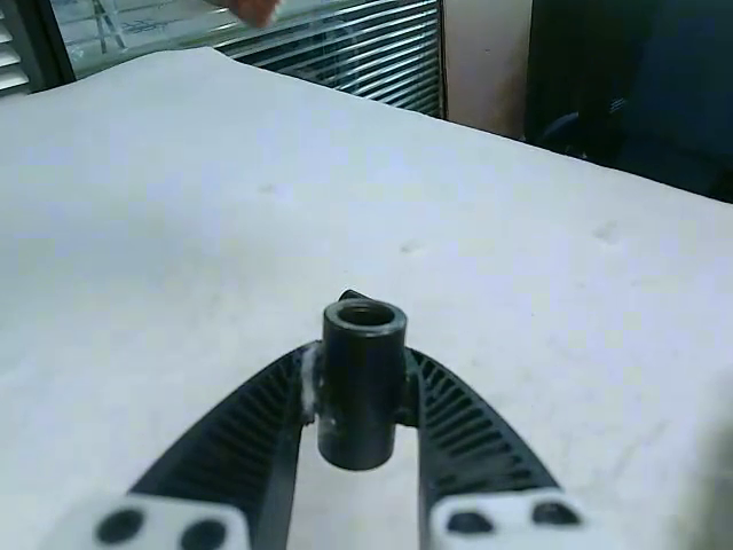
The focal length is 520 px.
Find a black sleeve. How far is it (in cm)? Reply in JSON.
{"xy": [362, 379], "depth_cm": 12.0}
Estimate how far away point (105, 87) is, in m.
0.582
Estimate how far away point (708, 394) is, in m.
0.261
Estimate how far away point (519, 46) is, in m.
1.445
